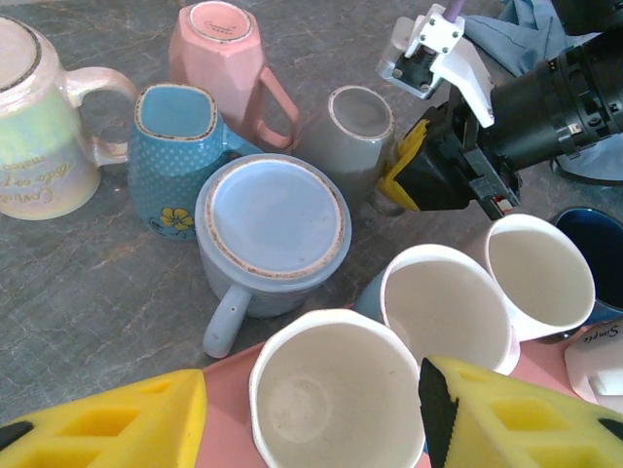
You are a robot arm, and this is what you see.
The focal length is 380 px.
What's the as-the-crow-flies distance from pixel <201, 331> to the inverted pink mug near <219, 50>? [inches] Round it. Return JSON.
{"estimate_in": 8}
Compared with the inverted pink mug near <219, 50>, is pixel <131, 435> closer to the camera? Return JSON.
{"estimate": true}
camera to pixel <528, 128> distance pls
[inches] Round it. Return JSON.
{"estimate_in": 9}
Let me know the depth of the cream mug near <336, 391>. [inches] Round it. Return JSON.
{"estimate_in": 10}
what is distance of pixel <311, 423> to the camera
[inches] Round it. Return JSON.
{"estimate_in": 10}
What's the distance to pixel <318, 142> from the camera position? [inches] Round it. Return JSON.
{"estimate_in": 11}
